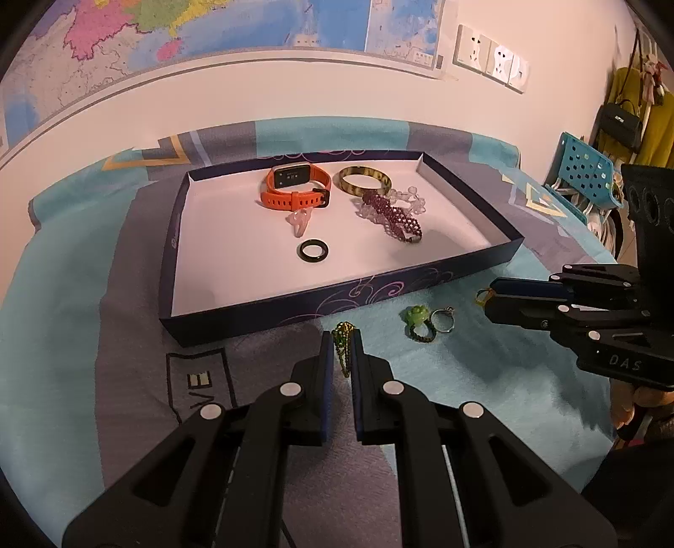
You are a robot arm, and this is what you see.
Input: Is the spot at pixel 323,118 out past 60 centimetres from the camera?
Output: nope
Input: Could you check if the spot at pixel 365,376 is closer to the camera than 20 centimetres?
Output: yep
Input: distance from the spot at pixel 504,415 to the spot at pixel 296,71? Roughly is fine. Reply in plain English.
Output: Straight-line distance, the spot at pixel 504,415 to the spot at pixel 296,71: 44 centimetres.
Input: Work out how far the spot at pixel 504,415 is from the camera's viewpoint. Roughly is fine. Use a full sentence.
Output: Measured from the camera, the spot at pixel 504,415 is 12 centimetres away.
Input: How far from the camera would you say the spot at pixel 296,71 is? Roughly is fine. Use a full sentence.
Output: The photo places the spot at pixel 296,71 at a depth of 28 centimetres.
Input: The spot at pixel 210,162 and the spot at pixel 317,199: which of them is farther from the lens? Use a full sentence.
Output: As for the spot at pixel 210,162 and the spot at pixel 317,199, the farther away is the spot at pixel 210,162.
